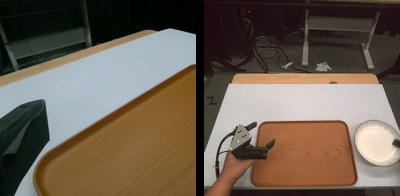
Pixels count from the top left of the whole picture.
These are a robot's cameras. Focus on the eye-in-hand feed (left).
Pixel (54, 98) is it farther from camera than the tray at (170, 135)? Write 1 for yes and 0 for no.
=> 1
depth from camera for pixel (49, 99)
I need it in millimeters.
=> 337
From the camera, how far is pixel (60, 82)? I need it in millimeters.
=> 383
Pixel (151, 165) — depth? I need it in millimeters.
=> 202
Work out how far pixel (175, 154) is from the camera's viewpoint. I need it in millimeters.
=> 209
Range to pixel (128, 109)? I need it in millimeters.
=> 281
